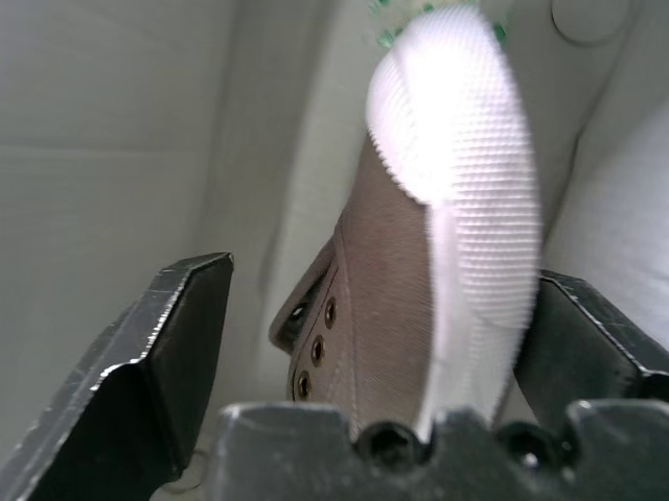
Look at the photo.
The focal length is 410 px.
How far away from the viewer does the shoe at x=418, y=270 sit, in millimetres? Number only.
72

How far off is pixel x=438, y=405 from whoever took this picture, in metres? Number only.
0.072

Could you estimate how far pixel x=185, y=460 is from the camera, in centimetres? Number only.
7.0

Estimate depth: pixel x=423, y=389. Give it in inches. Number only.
2.9

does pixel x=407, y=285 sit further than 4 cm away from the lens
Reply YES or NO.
YES

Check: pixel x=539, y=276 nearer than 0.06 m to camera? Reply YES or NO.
NO

